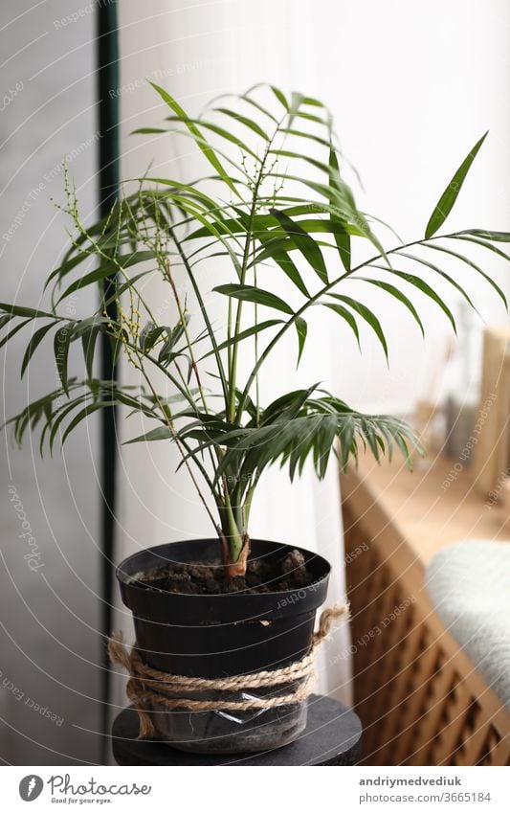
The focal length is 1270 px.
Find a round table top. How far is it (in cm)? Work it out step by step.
Pixel: (307, 750)
Endpoints: (114, 750), (361, 734)
Apparent size = √((361 - 114)² + (750 - 734)²) = 248 px
True size ≈ 17.5 cm
Distance from the camera = focal length × true size / apparent size = 1270 × 17.5 / 248 = 89.6 cm
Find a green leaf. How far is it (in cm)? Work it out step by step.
Pixel: (343, 234)
Endpoints: (331, 146), (346, 270)
Apparent size = √((346 - 331)² + (270 - 146)²) = 125 px
True size ≈ 8.2 cm
Distance from the camera = focal length × true size / apparent size = 1270 × 8.2 / 125 = 83.3 cm
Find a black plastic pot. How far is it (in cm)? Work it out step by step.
Pixel: (222, 643)
Endpoints: (176, 543), (270, 746)
Apparent size = √((270 - 176)² + (746 - 543)²) = 224 px
True size ≈ 15.1 cm
Distance from the camera = focal length × true size / apparent size = 1270 × 15.1 / 224 = 85.6 cm
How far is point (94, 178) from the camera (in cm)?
114.7
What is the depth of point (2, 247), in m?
1.115
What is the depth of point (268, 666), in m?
0.862
